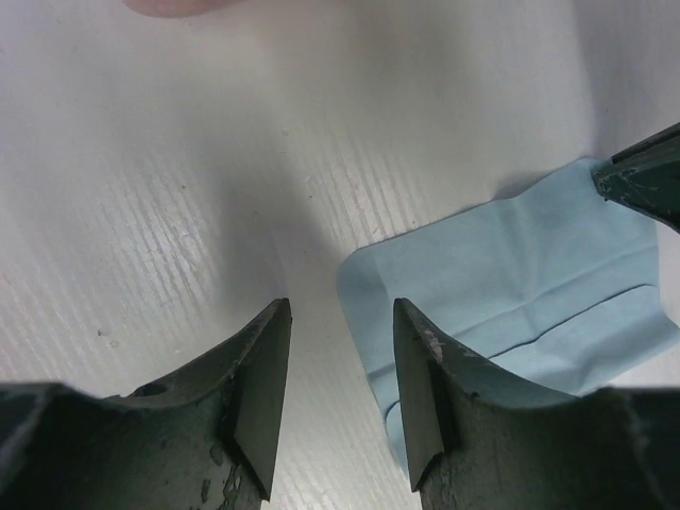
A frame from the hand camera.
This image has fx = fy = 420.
From the spot at pixel (480,493) to the light-blue cloth seen at (510,288) it is 12 cm.
From the spot at pixel (642,367) to the spot at pixel (284,231) it is 18 cm.
From the spot at pixel (324,299) to the spot at pixel (543,118) it is 11 cm.
